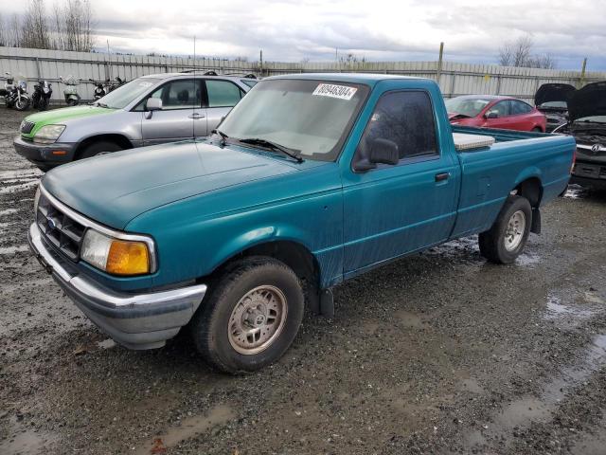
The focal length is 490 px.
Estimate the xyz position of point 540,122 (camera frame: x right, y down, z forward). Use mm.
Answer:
(6461, -2850, 13367)

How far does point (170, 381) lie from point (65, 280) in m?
0.91

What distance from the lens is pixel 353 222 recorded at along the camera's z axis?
11.4ft

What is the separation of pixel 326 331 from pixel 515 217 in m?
2.79

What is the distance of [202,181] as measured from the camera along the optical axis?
3045 millimetres

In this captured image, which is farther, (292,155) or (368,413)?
(292,155)

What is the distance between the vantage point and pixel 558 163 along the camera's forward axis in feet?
18.3

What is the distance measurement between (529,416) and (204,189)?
237 cm

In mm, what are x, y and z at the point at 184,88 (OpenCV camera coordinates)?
(-2005, -2341, 8281)

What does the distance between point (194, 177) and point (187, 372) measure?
1280 millimetres

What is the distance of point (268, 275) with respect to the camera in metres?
3.07

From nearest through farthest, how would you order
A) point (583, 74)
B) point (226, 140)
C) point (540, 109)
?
point (226, 140) < point (540, 109) < point (583, 74)

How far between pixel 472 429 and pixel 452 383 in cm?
45

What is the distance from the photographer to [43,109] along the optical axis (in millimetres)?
19312

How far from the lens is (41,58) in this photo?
69.5 feet

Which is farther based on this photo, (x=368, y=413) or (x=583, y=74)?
(x=583, y=74)

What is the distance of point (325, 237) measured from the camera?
3.34 m

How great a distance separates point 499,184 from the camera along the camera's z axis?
15.8ft

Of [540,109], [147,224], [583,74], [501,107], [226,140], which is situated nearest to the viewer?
[147,224]

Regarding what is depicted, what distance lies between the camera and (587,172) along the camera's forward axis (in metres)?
8.40

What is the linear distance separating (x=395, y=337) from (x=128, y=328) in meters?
2.04

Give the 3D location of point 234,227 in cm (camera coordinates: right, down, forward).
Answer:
(-40, 0, 286)

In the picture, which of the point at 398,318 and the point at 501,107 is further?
the point at 501,107
